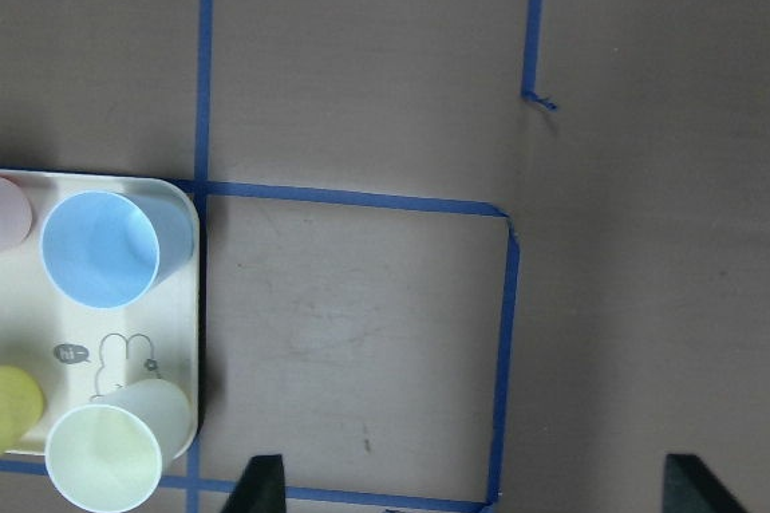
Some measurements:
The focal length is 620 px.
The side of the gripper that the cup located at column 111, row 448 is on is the left.
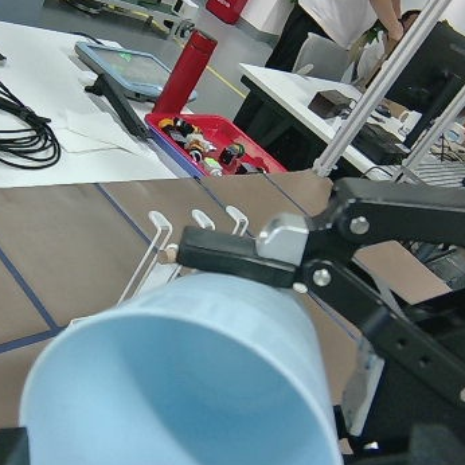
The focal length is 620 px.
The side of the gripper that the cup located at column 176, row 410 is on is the left.
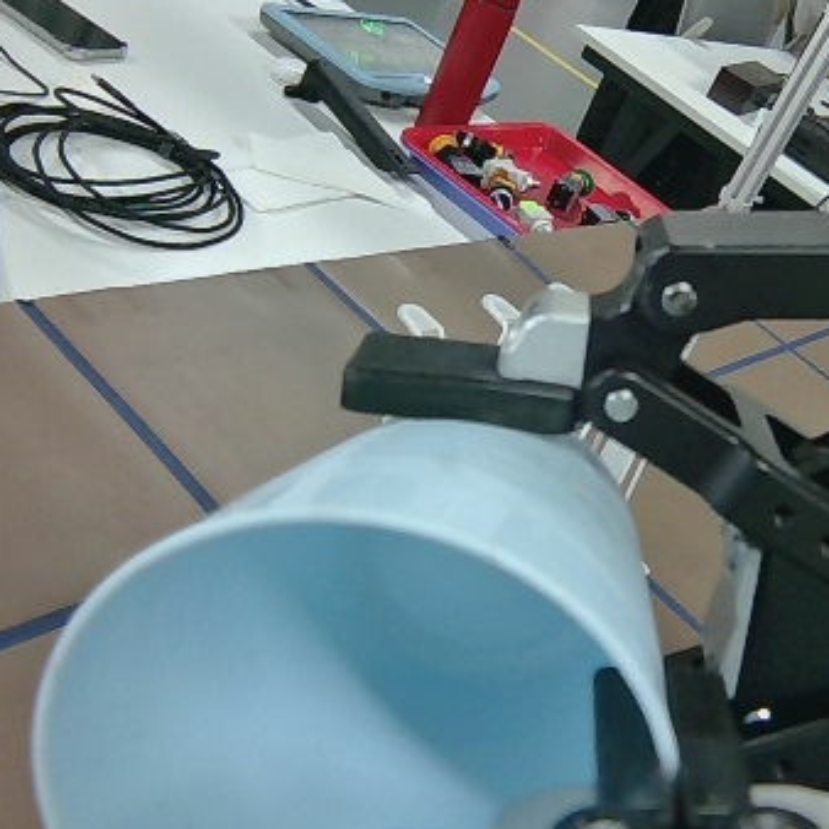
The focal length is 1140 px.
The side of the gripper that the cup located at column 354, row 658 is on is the left.
